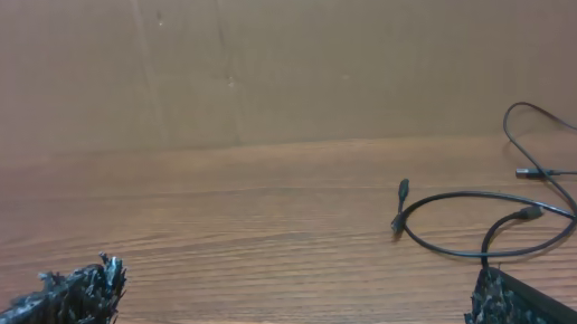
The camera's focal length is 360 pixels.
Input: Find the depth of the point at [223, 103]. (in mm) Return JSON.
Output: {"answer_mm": 634}
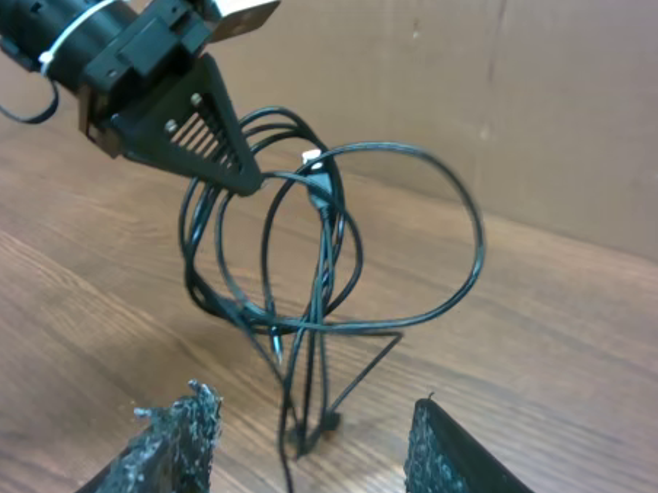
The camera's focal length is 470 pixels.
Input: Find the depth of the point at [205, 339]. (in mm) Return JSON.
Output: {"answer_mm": 516}
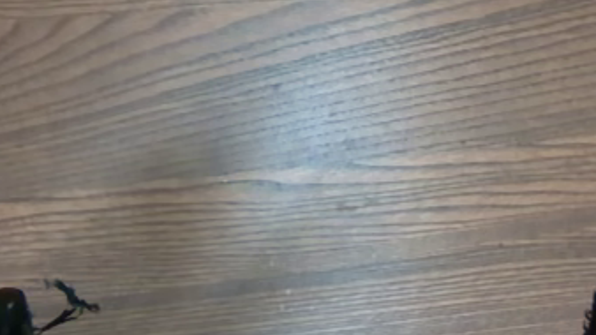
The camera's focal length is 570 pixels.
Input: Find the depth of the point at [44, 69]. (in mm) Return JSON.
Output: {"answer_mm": 395}
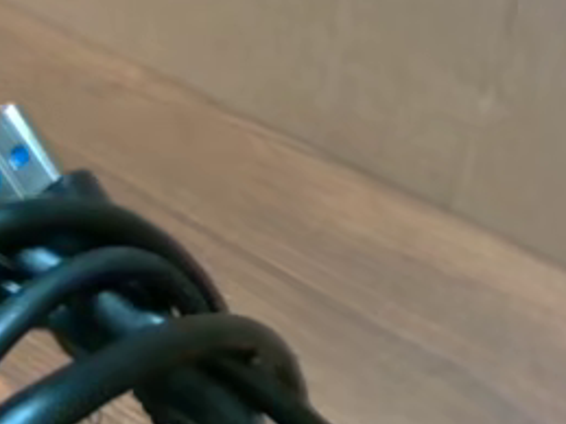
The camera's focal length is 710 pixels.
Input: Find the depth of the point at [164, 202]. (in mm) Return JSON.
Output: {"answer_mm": 631}
